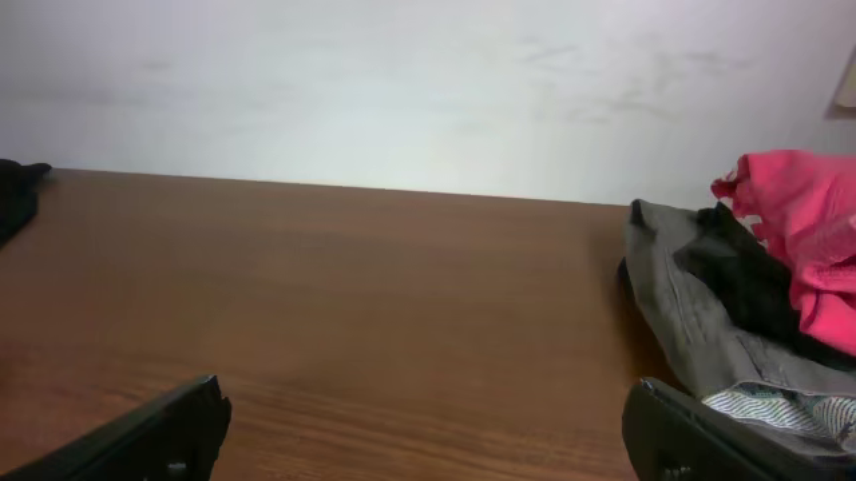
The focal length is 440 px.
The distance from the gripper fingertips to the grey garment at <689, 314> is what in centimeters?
28.1
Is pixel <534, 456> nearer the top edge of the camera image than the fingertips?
no
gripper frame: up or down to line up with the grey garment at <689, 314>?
down
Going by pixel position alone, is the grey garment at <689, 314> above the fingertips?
yes
